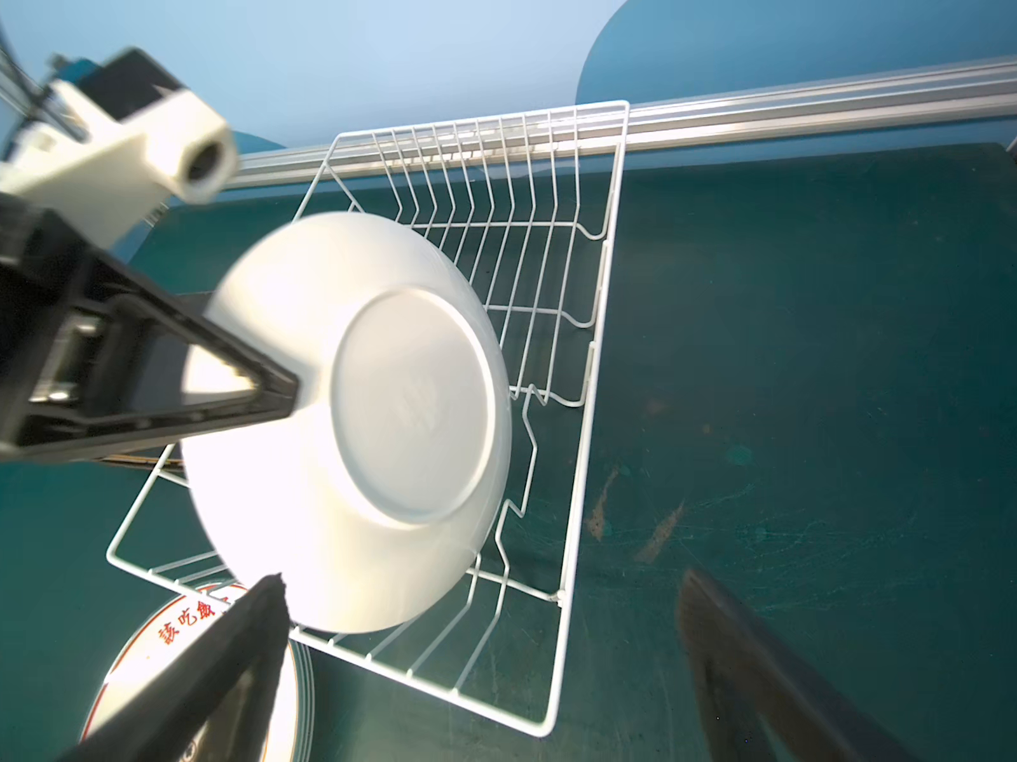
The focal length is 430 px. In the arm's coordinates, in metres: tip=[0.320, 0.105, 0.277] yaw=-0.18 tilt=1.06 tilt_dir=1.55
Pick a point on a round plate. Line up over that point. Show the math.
Round plate: pixel (180, 623)
Where the gripper would land: (570, 639)
Gap right in the picture: about -0.335 m
Gap up in the picture: about 0.009 m
Picture right, in the arm's axes = (cos(yaw), sin(yaw)) = (cos(-0.18), sin(-0.18)) = (0.984, -0.179)
Picture up, in the arm's axes = (-sin(yaw), cos(yaw)) = (0.179, 0.984)
Move = gap right * picture right + gap up * picture up = -0.335 * (0.984, -0.179) + 0.009 * (0.179, 0.984) = (-0.328, 0.069) m
Target = tip + move = (0.320, 0.105) + (-0.328, 0.069) = (-0.008, 0.174) m
Length of the move = sqrt((-0.328)^2 + 0.069^2) = 0.335 m
Lined up before moving (within 0.02 m)? 0.335 >= 0.02, so no
